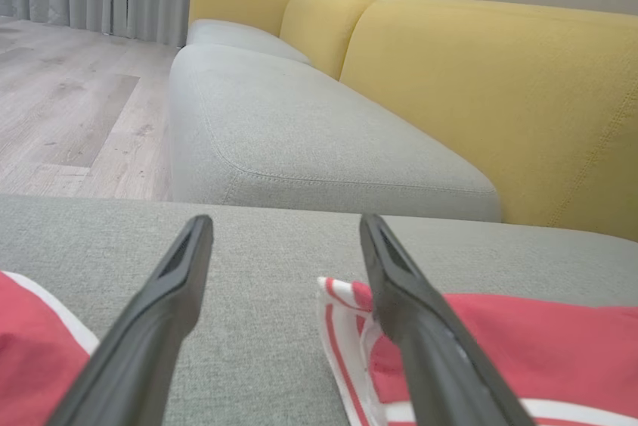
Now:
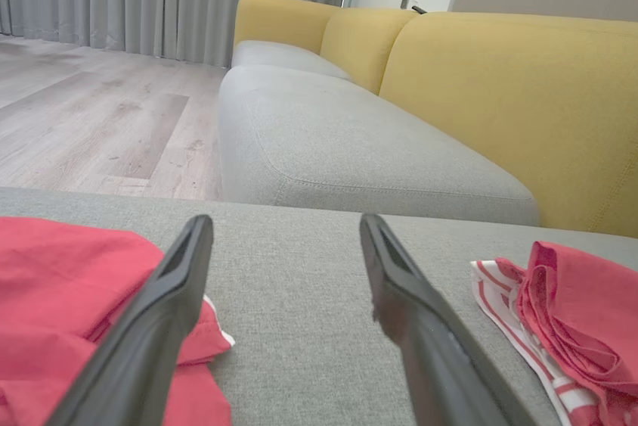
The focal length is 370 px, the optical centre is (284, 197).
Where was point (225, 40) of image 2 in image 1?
[180, 18]
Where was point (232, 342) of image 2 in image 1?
hidden
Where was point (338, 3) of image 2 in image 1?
out of view
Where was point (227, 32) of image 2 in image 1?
[181, 10]
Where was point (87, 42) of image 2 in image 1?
[26, 15]
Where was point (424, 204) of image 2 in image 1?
[388, 199]
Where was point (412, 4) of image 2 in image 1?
out of view
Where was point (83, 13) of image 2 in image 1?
out of view
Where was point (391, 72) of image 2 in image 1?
[352, 57]
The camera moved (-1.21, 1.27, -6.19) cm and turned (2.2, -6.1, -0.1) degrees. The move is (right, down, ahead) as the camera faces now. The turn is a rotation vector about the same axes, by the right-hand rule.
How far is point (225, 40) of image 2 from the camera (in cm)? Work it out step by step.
Match in image 1: (180, 18)
Lens distortion: small
Without the rotation = (180, 18) rotated by (-2.2, 6.1, 0.1) degrees = (223, 39)
Parallax in x = 223 - 225 = -2 px, too small to triangulate
Depth ≈ 340.0 cm
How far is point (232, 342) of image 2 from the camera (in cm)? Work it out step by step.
Match in image 1: hidden, so can't triangulate
Depth ≈ 20.3 cm
